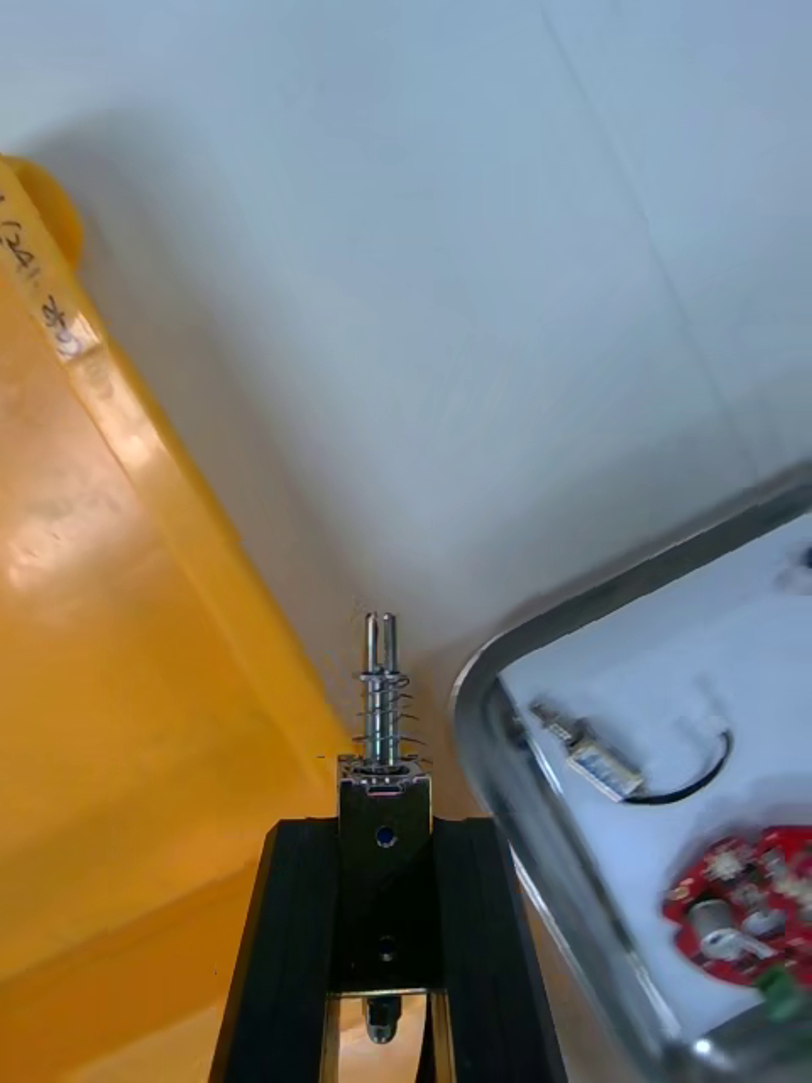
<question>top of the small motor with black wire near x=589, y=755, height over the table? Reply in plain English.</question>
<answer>It reaches 1.6 centimeters.</answer>
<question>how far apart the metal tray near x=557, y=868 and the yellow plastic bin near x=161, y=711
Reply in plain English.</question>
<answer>roughly 17.5 centimeters</answer>
